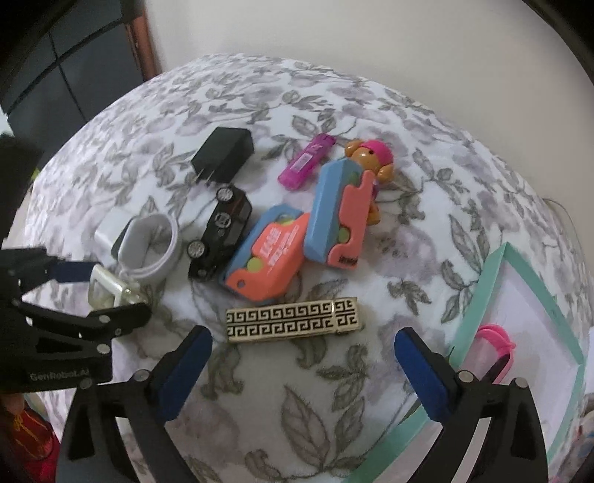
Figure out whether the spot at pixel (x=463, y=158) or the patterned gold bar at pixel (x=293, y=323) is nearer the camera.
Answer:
The patterned gold bar at pixel (x=293, y=323).
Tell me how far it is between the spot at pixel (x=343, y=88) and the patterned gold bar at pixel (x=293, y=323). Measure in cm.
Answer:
Approx. 35.9cm.
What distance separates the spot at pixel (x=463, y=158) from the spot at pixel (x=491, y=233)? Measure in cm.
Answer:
Approx. 11.7cm.
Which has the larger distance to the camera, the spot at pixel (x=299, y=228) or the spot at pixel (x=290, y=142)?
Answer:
The spot at pixel (x=290, y=142).
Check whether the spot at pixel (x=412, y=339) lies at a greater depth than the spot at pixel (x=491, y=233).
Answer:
No.
